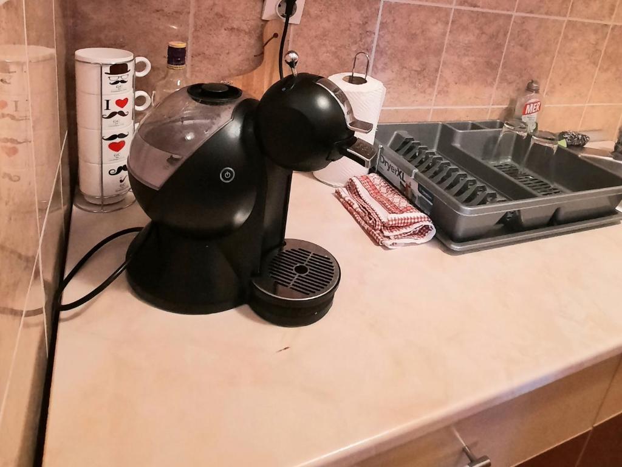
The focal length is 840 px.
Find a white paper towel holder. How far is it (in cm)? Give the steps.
Pixel: (342, 163)
Opposite edges: (336, 186), (362, 51)
Size in the image = sqrt((362 - 336)^2 + (186 - 51)^2) = 137 px
Real size: about 26.1 cm
Depth = focal length * real size / size in the image = 840 * 26.1 / 137 = 160.0 cm
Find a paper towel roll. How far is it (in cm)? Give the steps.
Pixel: (364, 112)
Opposite edges: (338, 185), (370, 76)
Size in the image = sqrt((370 - 338)^2 + (185 - 76)^2) = 114 px
Real size: about 21.6 cm
Depth = focal length * real size / size in the image = 840 * 21.6 / 114 = 159.2 cm
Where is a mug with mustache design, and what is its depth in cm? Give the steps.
Pixel: (109, 109)
Opposite edges: (78, 114), (150, 104)
Size in the image = sqrt((150 - 78)^2 + (114 - 104)^2) = 73 px
Real size: about 11.9 cm
Depth = focal length * real size / size in the image = 840 * 11.9 / 73 = 136.9 cm
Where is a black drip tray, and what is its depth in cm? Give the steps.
Pixel: (295, 284)
Opposite edges: (260, 315), (329, 253)
Size in the image = sqrt((329 - 260)^2 + (315 - 253)^2) = 93 px
Real size: about 13.7 cm
Depth = focal length * real size / size in the image = 840 * 13.7 / 93 = 123.7 cm
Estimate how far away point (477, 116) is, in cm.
193.8
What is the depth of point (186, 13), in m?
1.498
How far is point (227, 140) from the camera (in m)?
1.145
